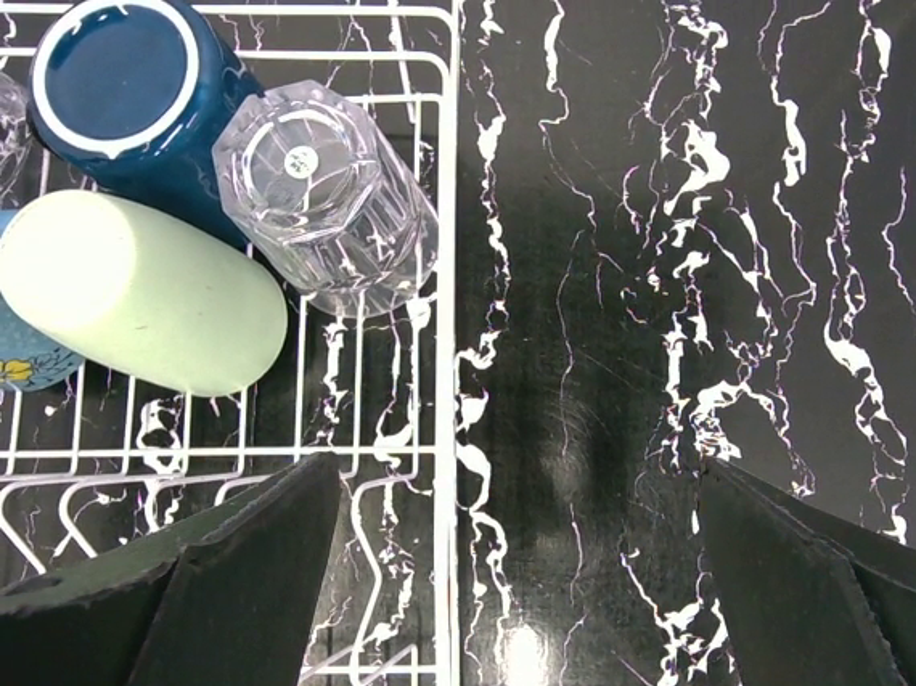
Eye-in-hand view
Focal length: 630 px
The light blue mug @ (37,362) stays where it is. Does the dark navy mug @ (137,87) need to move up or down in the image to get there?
down
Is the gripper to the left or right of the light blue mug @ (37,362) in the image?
right
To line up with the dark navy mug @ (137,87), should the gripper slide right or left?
left
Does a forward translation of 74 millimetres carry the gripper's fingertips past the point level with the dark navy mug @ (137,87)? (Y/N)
N
